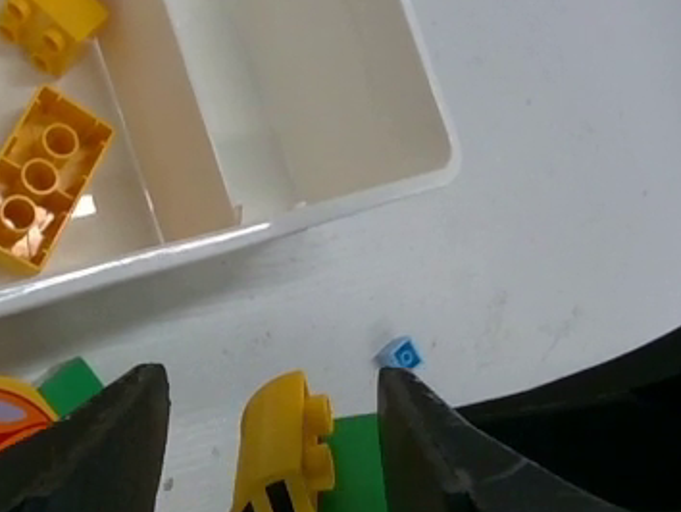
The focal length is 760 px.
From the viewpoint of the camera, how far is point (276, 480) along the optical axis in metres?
0.146

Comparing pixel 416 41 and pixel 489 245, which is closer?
pixel 416 41

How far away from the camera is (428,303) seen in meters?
0.397

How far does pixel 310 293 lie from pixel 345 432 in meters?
0.187

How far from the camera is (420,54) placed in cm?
29.4

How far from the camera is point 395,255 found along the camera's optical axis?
1.284 feet

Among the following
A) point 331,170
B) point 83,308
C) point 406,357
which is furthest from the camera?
point 406,357

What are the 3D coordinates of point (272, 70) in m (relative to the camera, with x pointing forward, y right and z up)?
(0.355, -0.032, 0.086)

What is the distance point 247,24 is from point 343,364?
167mm

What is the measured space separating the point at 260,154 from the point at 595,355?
9.95 inches

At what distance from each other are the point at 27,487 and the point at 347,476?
8.8 centimetres

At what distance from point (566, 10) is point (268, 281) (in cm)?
31.6

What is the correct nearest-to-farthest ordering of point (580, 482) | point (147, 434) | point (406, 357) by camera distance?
point (147, 434) < point (580, 482) < point (406, 357)

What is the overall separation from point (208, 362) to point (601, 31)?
38.9cm

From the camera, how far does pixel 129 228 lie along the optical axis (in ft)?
0.998

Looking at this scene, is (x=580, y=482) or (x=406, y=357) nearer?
(x=580, y=482)

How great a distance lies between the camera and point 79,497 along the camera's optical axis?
0.287ft

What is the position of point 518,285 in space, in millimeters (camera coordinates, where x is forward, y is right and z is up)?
(441, 103, -18)

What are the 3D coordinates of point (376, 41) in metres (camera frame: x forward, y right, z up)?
(0.307, 0.014, 0.085)

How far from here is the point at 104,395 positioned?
0.120 meters

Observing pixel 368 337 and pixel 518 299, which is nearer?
pixel 368 337

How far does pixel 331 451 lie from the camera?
16.6 centimetres

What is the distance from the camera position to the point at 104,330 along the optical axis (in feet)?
0.968
